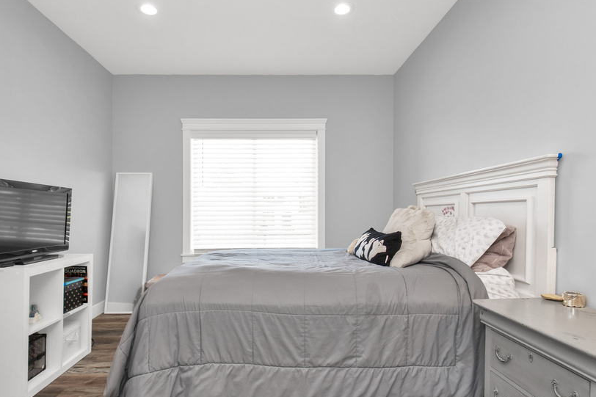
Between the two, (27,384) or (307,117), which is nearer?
(27,384)

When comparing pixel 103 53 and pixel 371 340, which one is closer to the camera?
pixel 371 340

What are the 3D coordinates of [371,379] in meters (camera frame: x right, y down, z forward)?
(0.35, 0.88, 1.76)

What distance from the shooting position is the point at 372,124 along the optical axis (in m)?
4.28

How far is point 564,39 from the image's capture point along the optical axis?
5.90ft

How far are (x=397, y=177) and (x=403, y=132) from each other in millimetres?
504

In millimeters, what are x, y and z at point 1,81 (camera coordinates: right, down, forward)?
(-1990, -781, 2421)

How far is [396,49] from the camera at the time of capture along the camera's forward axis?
362 cm

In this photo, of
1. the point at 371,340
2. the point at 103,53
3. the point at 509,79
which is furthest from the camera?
the point at 103,53

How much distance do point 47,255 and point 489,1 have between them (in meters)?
3.43

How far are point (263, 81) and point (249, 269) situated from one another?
282 cm

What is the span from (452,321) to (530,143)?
3.43 ft

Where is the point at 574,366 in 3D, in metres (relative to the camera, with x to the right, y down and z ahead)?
(0.87, 0.53, 1.17)

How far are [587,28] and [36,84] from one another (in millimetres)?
3470

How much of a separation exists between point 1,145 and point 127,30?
56.7 inches

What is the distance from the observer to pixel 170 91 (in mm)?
4154

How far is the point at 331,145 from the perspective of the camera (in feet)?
13.9

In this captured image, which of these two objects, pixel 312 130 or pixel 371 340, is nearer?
pixel 371 340

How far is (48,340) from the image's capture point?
2.29 meters

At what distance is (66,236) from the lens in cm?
269

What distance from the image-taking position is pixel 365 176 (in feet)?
14.0

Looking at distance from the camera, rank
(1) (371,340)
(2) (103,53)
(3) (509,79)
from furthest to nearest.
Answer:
(2) (103,53) > (3) (509,79) > (1) (371,340)

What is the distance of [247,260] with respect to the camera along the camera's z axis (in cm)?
246
